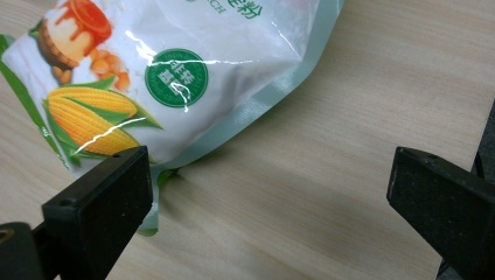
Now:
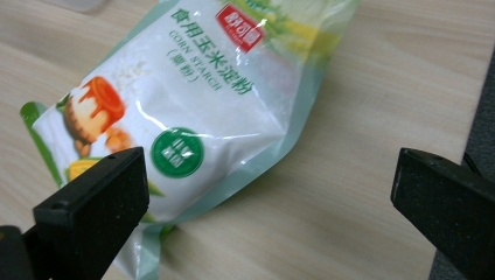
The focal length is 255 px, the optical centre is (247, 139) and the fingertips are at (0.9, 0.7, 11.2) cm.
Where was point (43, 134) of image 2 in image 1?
[15, 65]
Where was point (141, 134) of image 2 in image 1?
[133, 56]
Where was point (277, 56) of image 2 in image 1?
out of view
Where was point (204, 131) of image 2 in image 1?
[208, 53]
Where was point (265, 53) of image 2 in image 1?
out of view
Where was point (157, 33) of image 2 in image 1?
out of view
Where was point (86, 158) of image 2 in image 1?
[68, 84]
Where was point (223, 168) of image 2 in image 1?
[230, 98]
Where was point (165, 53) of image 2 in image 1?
out of view
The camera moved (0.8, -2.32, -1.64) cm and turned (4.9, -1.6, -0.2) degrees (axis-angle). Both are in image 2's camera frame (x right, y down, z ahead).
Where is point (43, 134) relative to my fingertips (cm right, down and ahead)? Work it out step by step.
Same point in image 1: (15, 65)
Lens distortion: small
With the camera's turn undone = (15, 65) rotated by (-4.9, 1.6, 0.2) degrees = (32, 89)
Shift in y = 89 - 134 = -45 px
Pixels from centre = 89 - 139 = -50 px
Depth = (focal length × move down - pixels from centre × move ahead) / shift = (255 × (-2.32) - (-50) × (-1.64)) / (-45) = (-591.6 - 82) / (-45) = -673.6 / (-45) = 15.0 cm
Right of the camera = (x - centre x) × depth / focal length = (43 - 247) × 15.0 / 255 = -12.0 cm
Down from the camera = (y - centre y) × depth / focal length = (134 - 139) × 15.0 / 255 = -0.3 cm
From the fingertips = (right, down, depth) - fingertips = (-12.0, -0.3, 15.0) - (0.9, 0.7, 11.2) = (-12.9, -1.0, 3.8) cm
Between the fingers? no
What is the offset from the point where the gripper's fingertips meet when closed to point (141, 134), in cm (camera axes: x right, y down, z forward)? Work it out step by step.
Same point in image 1: (133, 56)
Lens distortion: small
With the camera's turn undone = (133, 56) rotated by (-4.9, 1.6, 0.2) degrees = (144, 80)
Shift in y = 80 - 134 = -54 px
Pixels from centre = 80 - 139 = -59 px
Depth = (focal length × move down - pixels from centre × move ahead) / shift = (255 × (-2.32) - (-59) × (-1.64)) / (-54) = (-591.6 - 96.76) / (-54) = -688.36 / (-54) = 12.7 cm
Right of the camera = (x - centre x) × depth / focal length = (141 - 247) × 12.7 / 255 = -5.3 cm
Down from the camera = (y - centre y) × depth / focal length = (134 - 139) × 12.7 / 255 = -0.2 cm
From the fingertips = (right, down, depth) - fingertips = (-5.3, -0.2, 12.7) - (0.9, 0.7, 11.2) = (-6.2, -0.9, 1.5) cm
Between the fingers? no
